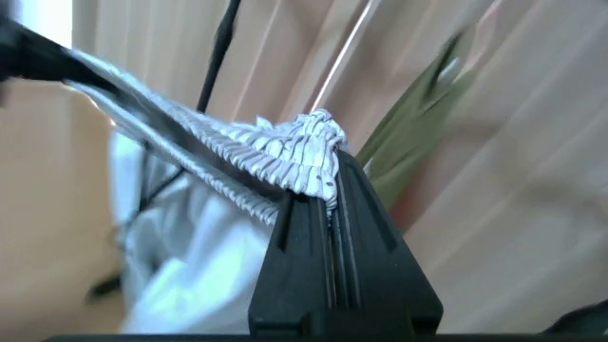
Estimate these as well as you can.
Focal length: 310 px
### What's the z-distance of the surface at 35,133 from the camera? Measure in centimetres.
About 115.3 cm

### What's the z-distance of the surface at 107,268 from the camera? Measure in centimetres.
About 92.5 cm

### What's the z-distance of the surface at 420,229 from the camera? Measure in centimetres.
About 74.8 cm

